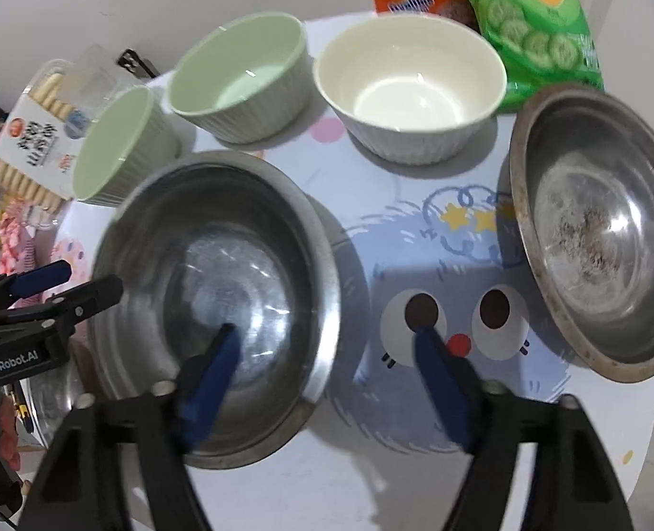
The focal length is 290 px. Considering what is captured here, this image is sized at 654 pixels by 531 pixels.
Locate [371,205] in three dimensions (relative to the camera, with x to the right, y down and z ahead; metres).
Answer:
(0.028, -0.037, 0.179)

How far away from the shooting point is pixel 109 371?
0.491ft

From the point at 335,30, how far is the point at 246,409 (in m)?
0.332

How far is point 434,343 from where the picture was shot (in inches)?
3.62

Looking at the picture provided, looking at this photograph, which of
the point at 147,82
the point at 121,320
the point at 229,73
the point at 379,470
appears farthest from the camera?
the point at 147,82

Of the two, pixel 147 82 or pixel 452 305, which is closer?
pixel 452 305

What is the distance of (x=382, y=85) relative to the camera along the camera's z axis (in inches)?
7.60

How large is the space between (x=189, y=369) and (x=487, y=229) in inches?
6.70

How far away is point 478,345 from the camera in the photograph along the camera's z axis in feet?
0.487

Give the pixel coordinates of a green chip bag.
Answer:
[528,16]

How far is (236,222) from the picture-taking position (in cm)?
18.0

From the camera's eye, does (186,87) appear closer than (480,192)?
No

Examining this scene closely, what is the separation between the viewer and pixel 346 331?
0.552ft

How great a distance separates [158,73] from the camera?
0.764 meters

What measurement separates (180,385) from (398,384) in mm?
122

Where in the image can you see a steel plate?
[609, 225]

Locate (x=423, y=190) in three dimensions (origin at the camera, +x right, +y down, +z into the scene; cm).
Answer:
(6.1, -4.7, 17.3)

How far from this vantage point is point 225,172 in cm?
15.5

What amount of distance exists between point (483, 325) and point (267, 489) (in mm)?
179
